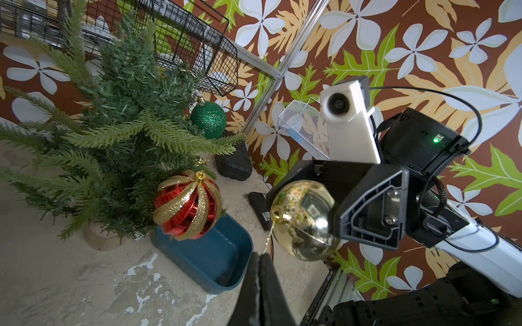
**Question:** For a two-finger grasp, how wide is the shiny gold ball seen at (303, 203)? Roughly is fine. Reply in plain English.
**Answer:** Edge to edge, the shiny gold ball seen at (303, 203) spans 4 centimeters.

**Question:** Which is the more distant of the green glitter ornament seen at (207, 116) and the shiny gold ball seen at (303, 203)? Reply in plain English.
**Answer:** In this photo, of the green glitter ornament seen at (207, 116) and the shiny gold ball seen at (303, 203), the more distant one is the green glitter ornament.

